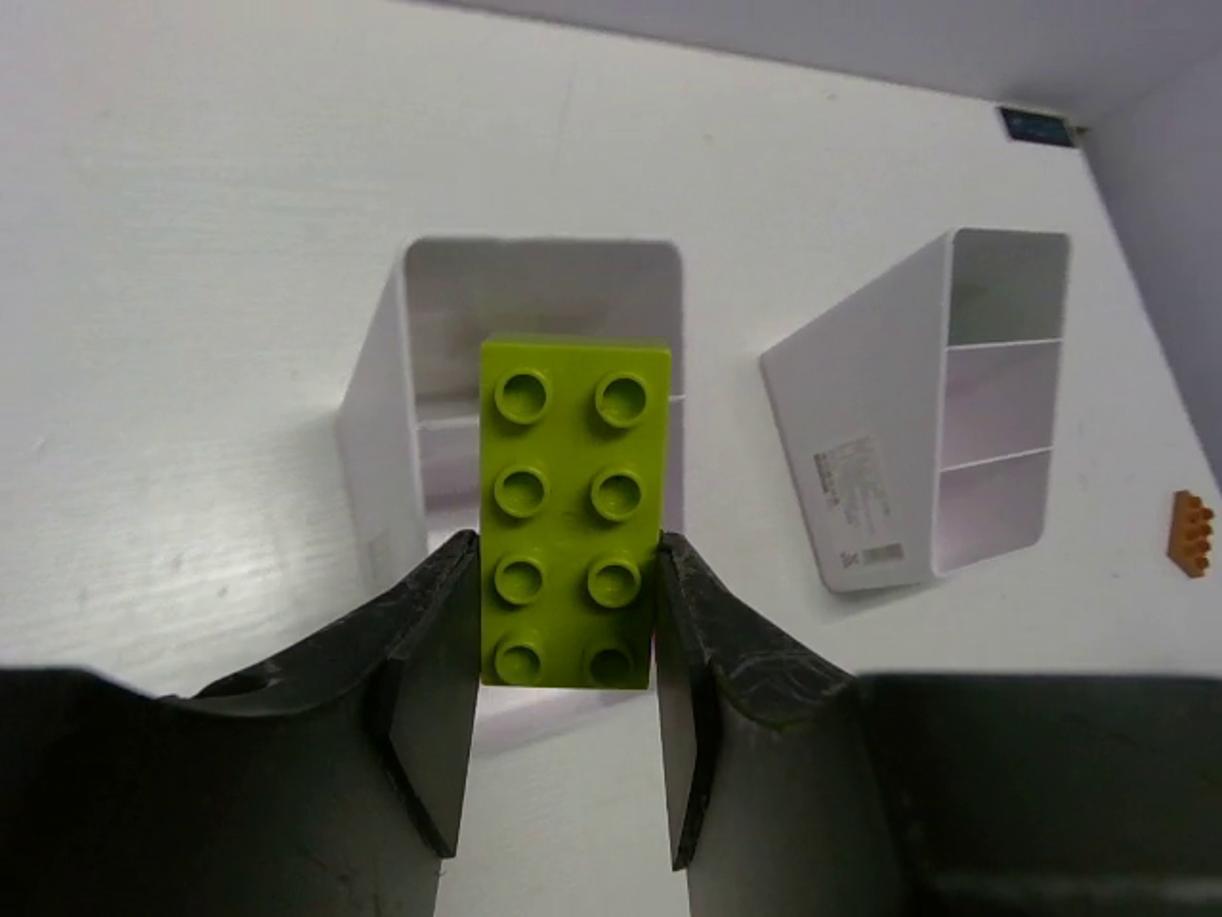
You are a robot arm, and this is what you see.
[request] Held up at the same distance, which would hide a larger area of the wall behind it, the label at (854, 501) or the white divided plastic bin at (913, 396)? Answer in JSON.
[reply] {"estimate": "the white divided plastic bin"}
[request] Suppose a depth sensor's output is colored so far things are bright and near things are dark. Which of the label at (854, 501) or the small green plastic brick at (569, 405) shows up darker? Answer in JSON.
[reply] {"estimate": "the small green plastic brick"}
[request] If this image were split down the middle into two tiles, which tile would lack the white divided plastic bin at (913, 396), left or right? Answer in JSON.
[reply] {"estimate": "left"}
[request] In a mirrored, selfie-style preview of this shot, which way from the label at (854, 501) is the small green plastic brick at (569, 405): left or right? Answer in JSON.
[reply] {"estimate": "right"}
[request] Would the label at (854, 501) mostly fit inside a crop of the image's left half? Answer in JSON.
[reply] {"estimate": "no"}
[request] If the small green plastic brick at (569, 405) and the label at (854, 501) were lined up directly in front of the lens without changing how far each is from it, which would be at least partly hidden, the label at (854, 501) or the small green plastic brick at (569, 405)? Answer in JSON.
[reply] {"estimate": "the label"}
